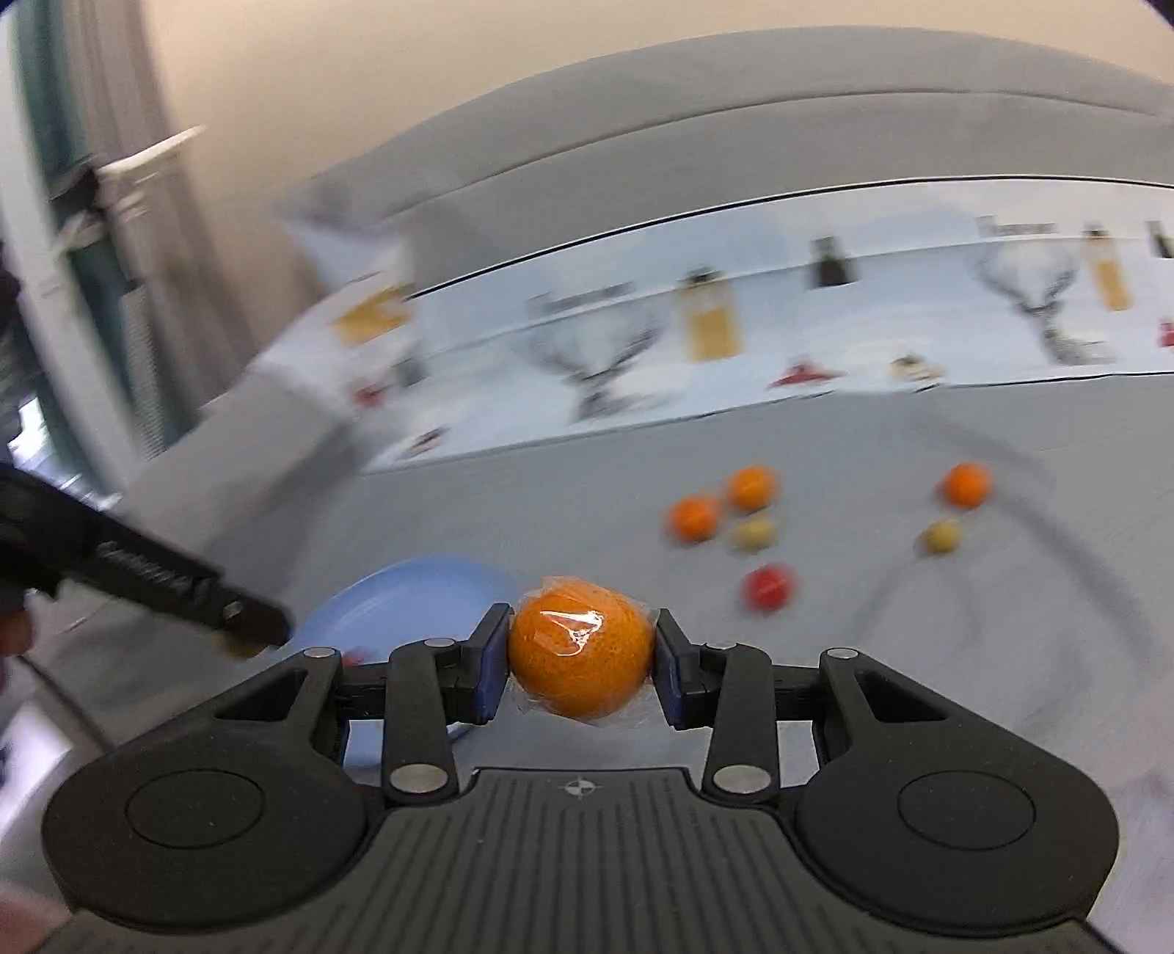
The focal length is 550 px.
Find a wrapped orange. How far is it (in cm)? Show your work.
Position in the image: (579, 653)
Edges: (511, 632), (648, 668)
Size in pixels = √((648 − 511)² + (668 − 632)²) = 142 px
Physical size ≈ 3.2 cm
Depth = focal length × physical size ÷ size in pixels = 550 × 3.2 ÷ 142 = 12.4 cm
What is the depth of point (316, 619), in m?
0.412
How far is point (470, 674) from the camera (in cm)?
9.4
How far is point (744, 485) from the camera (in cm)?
42.5
